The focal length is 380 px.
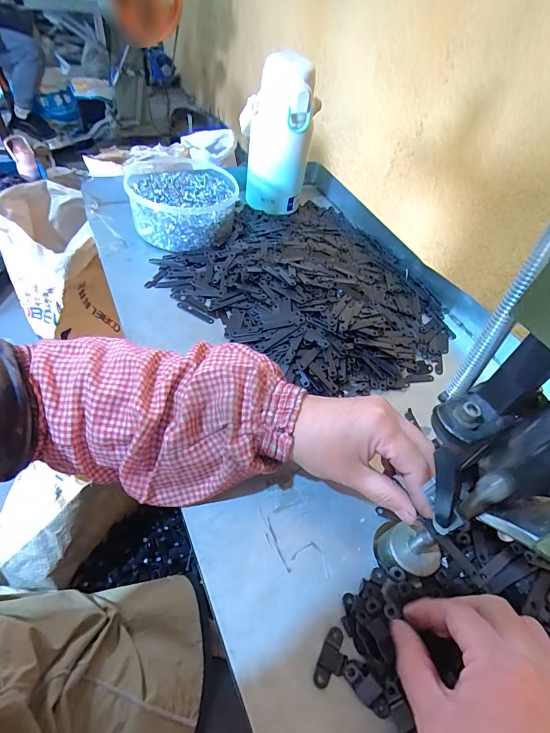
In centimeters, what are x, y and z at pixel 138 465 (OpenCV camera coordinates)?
(-10.3, 7.5, 28.7)

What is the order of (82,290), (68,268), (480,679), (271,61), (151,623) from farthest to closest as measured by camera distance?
(82,290) > (68,268) > (271,61) > (151,623) > (480,679)

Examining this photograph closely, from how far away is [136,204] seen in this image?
0.489 meters

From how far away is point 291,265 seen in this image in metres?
0.480

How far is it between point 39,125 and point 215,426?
267.2 centimetres

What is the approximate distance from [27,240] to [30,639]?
3.001 ft

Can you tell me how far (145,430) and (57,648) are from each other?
0.892 feet

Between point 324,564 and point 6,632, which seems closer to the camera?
point 324,564

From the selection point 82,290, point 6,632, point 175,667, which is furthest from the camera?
point 82,290

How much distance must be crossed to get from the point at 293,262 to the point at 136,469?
0.317 metres

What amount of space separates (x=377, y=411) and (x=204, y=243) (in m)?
0.367

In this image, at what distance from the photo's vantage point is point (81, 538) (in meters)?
0.543

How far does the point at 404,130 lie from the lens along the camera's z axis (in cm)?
139.7

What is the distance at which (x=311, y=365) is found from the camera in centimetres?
39.7

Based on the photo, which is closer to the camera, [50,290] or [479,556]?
[479,556]

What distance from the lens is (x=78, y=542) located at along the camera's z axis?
538 mm

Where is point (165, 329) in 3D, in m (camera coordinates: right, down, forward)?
(-0.130, -0.044, 0.451)

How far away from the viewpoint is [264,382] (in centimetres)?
29.5

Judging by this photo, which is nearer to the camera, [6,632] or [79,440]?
[79,440]

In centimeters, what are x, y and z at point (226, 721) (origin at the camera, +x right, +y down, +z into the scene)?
(-4.5, 33.2, 35.4)

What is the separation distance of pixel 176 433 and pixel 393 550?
0.189 m

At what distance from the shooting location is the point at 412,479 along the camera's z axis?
265 millimetres

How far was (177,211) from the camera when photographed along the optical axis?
1.609 feet
